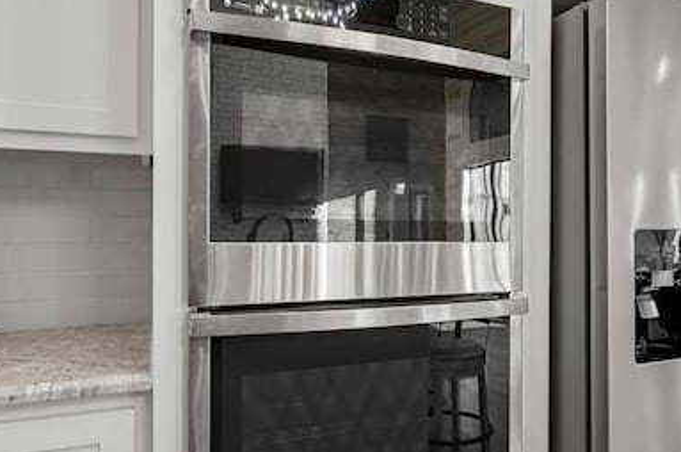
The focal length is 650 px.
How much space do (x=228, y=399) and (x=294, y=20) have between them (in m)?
0.77

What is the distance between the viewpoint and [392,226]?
1.42 meters

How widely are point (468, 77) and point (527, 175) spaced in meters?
0.29

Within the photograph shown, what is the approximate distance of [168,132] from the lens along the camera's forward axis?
1.27 meters

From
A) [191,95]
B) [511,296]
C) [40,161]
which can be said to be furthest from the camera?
[40,161]

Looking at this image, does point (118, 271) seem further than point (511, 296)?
Yes

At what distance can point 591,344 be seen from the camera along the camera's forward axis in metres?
1.56

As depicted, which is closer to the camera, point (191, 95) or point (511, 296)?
point (191, 95)

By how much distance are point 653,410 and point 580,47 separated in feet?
3.08

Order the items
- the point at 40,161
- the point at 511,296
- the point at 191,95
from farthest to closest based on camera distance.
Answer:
the point at 40,161, the point at 511,296, the point at 191,95

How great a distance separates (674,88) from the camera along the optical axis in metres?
1.59

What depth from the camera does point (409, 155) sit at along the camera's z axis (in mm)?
1441

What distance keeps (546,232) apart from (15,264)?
145 cm

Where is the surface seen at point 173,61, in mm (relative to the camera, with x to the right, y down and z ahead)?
(-312, -311, 1277)

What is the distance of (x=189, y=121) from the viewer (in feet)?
4.18

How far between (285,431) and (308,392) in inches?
3.5

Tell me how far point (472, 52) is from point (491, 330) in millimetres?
659

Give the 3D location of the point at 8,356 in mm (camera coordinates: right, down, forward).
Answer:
(-739, 294, 1553)

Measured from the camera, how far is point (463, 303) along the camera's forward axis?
58.4 inches

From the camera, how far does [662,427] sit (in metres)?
1.57

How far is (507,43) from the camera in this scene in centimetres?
156

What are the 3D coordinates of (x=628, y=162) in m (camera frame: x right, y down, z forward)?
(0.72, -0.16, 1.54)
